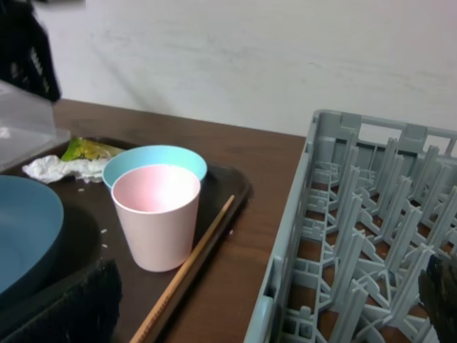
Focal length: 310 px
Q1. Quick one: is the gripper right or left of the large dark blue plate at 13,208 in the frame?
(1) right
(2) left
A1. 1

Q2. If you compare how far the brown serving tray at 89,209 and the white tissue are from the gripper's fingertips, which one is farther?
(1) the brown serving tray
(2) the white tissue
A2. 2

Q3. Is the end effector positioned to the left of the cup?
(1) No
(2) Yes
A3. 1

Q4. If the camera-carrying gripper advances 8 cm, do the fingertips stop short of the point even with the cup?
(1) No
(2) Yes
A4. 2

